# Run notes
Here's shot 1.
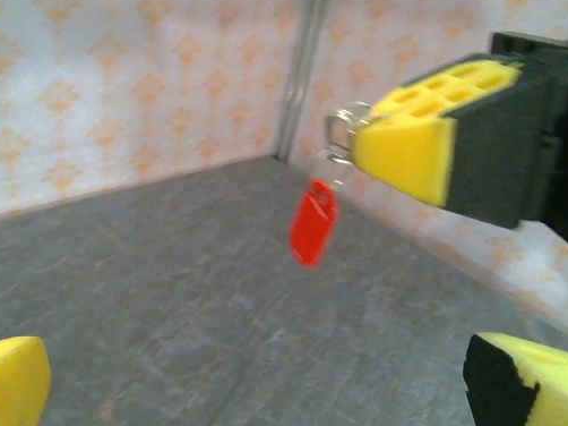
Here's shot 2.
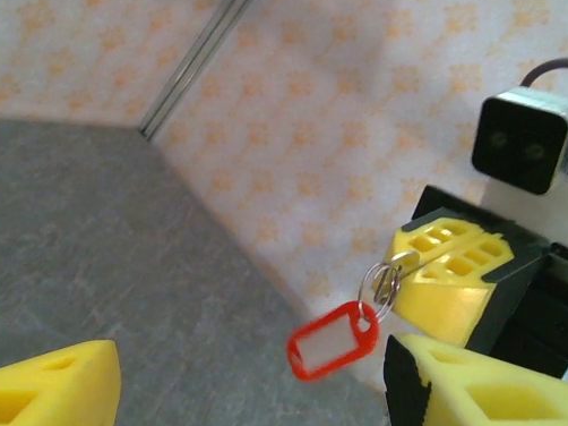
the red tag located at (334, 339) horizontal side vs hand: right
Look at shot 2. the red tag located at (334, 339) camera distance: 0.174 m
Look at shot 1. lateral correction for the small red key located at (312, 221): right
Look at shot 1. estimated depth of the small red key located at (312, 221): 0.198 m
